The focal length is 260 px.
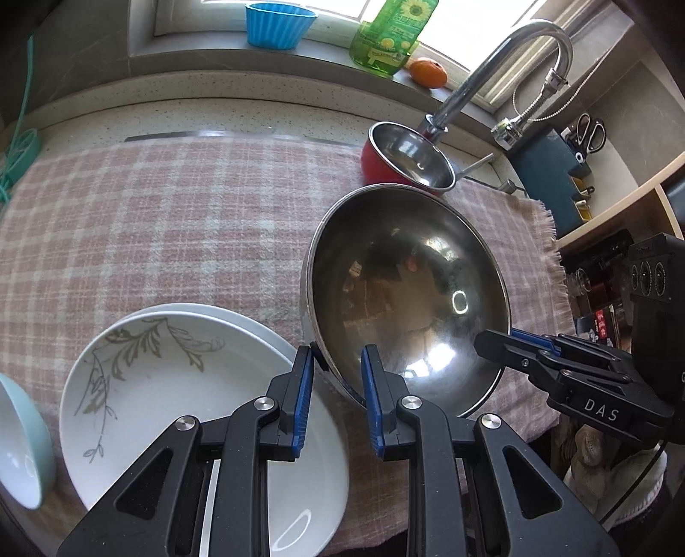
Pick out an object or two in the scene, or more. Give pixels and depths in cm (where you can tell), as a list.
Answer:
- white leaf-patterned plate [171,406]: 12.8 cm
- pink checked cloth [150,214]: 18.3 cm
- tap [492,72]
- orange [428,72]: 34.0 cm
- large steel bowl [407,291]: 17.3 cm
- pale green bowl [19,441]

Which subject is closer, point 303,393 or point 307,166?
point 303,393

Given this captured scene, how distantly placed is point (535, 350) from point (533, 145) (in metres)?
0.618

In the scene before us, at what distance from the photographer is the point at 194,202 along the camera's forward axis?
0.664 ft

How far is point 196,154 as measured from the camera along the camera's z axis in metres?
0.221

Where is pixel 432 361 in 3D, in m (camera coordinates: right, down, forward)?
(0.062, 0.050, 0.161)

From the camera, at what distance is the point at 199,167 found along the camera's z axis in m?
0.217

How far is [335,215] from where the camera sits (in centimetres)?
13.4

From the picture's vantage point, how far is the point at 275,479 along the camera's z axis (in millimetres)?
132

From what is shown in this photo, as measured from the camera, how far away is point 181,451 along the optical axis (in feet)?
0.169

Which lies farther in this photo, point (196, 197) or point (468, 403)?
point (196, 197)

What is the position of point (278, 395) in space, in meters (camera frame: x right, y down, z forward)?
(-0.021, 0.038, 0.084)

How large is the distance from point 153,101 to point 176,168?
0.718 feet

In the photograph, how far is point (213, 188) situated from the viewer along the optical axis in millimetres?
214

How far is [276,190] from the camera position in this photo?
0.775ft

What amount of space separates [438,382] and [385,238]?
10.0cm

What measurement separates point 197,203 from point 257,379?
16.2 cm

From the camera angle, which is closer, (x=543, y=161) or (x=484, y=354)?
(x=484, y=354)
